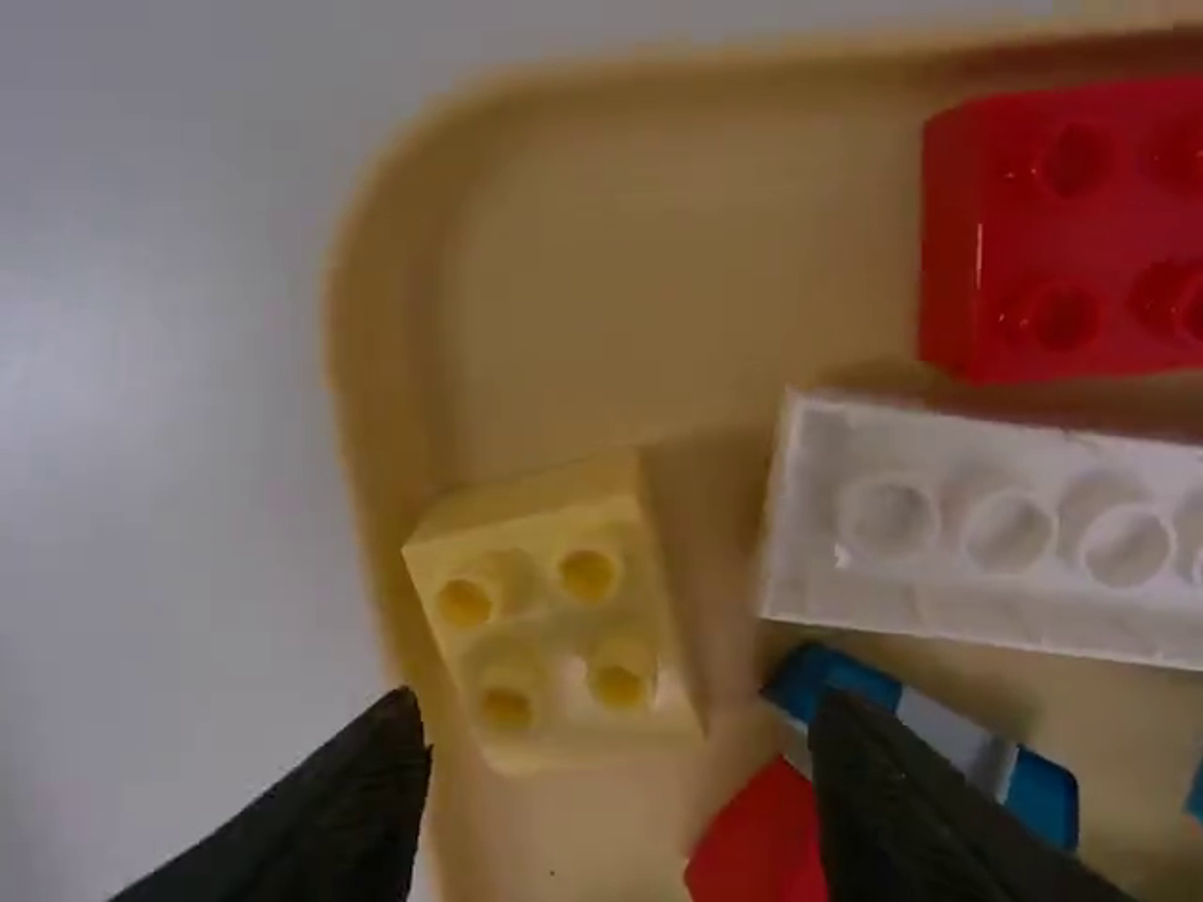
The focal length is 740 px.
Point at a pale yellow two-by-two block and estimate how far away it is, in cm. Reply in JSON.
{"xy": [561, 621], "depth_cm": 10.0}
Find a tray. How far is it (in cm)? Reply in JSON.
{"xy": [660, 245], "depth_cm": 10.3}
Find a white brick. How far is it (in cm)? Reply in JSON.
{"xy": [997, 530], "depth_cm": 10.1}
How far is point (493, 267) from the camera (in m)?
0.105
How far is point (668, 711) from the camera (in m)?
0.103
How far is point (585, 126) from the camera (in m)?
0.098
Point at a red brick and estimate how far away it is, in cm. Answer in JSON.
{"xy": [1053, 237], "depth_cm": 8.4}
